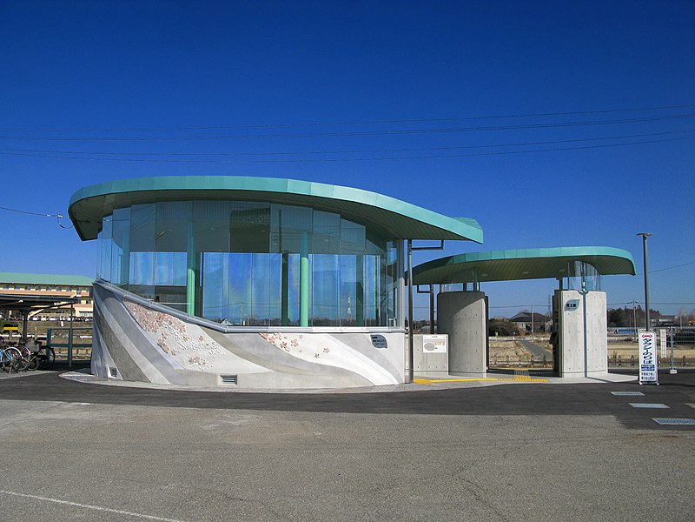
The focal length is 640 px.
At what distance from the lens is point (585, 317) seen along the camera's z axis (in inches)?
829

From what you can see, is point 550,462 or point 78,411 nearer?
point 550,462

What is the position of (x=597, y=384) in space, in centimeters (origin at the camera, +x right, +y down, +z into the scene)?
(729, 359, 1856)

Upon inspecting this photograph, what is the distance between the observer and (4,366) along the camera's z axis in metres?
19.6

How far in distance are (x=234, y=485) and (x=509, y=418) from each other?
6199mm

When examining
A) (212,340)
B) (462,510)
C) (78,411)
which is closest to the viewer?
(462,510)

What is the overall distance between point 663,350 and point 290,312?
49.9 feet

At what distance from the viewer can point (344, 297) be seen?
56.6ft

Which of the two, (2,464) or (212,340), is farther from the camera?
(212,340)

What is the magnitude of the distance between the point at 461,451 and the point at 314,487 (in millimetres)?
2622

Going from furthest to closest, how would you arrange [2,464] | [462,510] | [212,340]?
[212,340] > [2,464] > [462,510]

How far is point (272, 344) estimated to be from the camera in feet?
52.3

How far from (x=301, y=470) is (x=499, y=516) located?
2.49 m

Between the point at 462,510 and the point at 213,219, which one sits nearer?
the point at 462,510

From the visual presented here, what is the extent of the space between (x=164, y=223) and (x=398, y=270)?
283 inches

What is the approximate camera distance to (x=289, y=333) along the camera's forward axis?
16.1 meters

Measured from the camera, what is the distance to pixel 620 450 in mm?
8391

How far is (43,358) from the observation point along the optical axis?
2098cm

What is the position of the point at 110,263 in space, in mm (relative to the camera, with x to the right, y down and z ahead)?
(-6605, 61, 17750)

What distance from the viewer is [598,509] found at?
5.71m

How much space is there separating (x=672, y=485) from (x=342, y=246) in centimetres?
1185

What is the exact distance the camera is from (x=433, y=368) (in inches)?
870

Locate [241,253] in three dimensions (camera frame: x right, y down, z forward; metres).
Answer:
(-2.78, -0.19, 16.77)
